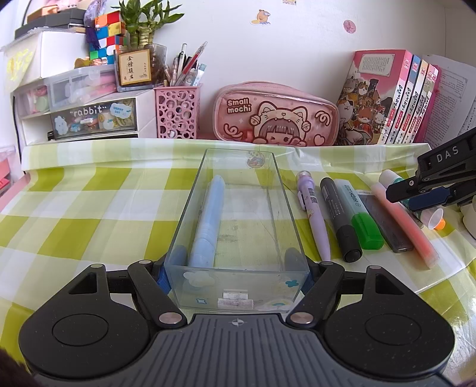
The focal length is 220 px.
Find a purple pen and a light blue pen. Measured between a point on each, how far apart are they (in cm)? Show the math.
Purple pen: at (315, 217), depth: about 20.0 cm
Light blue pen: at (208, 217), depth: about 18.2 cm
Offset across the image: about 9.7 cm
Depth offset = 20.0 - 18.2 = 1.8 cm
Total distance = sqrt(offset across the image^2 + depth offset^2) = sqrt(9.7^2 + 1.8^2) = 9.9 cm
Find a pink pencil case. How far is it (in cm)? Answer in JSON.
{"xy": [276, 114], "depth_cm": 33.6}
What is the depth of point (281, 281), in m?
0.105
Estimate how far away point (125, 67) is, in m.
0.281
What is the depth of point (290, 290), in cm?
11.0
